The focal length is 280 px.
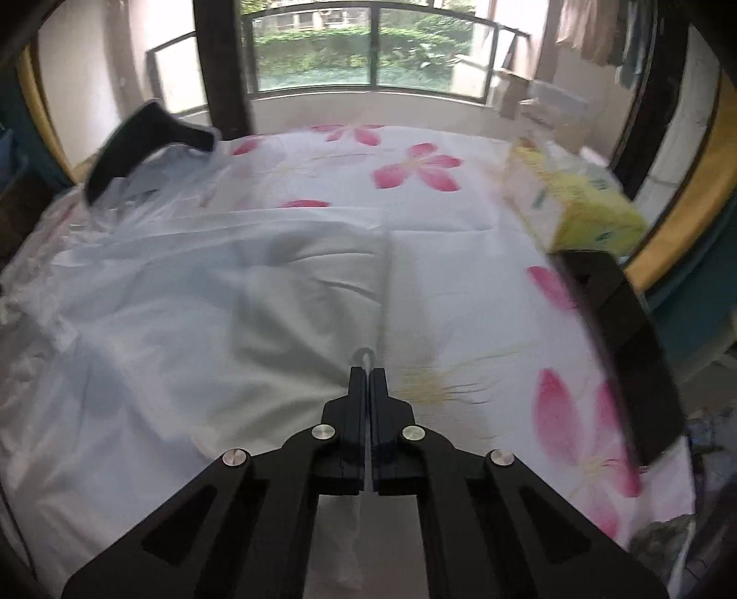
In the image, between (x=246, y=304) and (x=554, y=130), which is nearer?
(x=246, y=304)

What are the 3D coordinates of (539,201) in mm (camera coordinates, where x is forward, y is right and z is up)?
(176, 131, 81)

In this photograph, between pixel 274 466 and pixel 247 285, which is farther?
pixel 247 285

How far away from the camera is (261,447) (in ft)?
0.348

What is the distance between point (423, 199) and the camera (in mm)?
217

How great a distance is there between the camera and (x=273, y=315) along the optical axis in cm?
14.2

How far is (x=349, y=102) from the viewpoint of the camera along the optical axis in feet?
4.443

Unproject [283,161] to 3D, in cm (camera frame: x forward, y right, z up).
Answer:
(26.5, -8.9, 15.5)

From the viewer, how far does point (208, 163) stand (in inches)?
10.07

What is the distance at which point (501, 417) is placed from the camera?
11.7 centimetres

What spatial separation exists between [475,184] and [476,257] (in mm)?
103

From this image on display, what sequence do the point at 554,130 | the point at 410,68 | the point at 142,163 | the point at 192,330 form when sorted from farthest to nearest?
the point at 410,68
the point at 142,163
the point at 554,130
the point at 192,330

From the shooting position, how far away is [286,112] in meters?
1.371

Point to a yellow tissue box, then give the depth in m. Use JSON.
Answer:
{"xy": [576, 203], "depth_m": 0.146}

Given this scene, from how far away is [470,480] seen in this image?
62mm

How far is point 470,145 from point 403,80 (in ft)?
5.254

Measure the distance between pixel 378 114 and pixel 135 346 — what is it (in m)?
1.760

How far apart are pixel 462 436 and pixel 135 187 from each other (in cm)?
40.3
